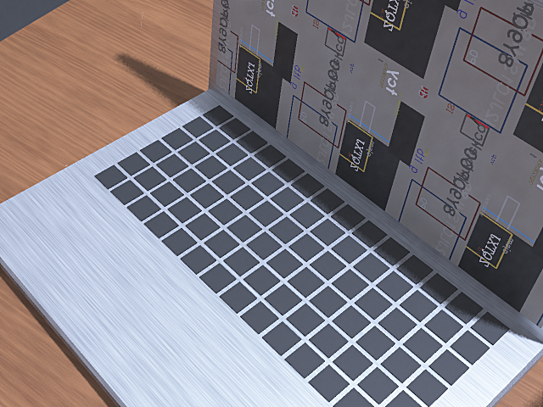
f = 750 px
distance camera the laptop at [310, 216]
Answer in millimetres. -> 489 mm
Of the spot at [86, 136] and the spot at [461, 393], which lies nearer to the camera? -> The spot at [461, 393]
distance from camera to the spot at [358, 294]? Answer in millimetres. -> 450 mm
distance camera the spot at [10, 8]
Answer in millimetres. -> 1938 mm
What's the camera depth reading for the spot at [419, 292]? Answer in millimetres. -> 450 mm
